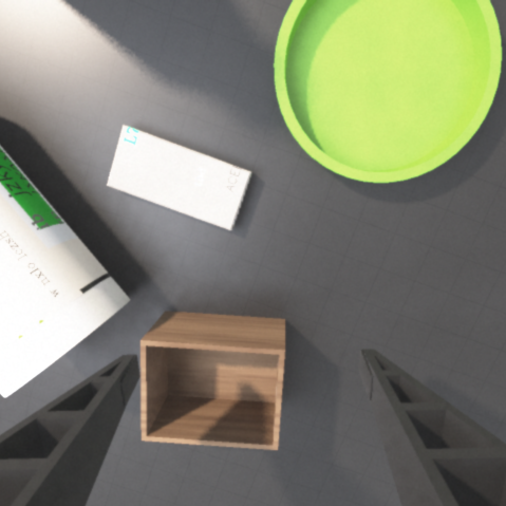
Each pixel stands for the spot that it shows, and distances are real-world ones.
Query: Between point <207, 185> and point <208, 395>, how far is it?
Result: Around 120 millimetres
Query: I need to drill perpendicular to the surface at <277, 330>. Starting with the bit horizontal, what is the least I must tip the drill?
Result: Around 0 deg
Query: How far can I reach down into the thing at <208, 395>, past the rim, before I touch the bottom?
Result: Around 37 millimetres
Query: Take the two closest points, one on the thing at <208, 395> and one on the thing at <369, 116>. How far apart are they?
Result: Around 83 millimetres
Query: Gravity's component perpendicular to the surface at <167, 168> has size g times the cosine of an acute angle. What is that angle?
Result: Around 0 deg
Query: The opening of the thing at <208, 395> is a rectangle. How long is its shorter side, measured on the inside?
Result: Around 48 millimetres
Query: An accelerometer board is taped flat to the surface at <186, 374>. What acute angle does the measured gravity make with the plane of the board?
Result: Around 90 deg
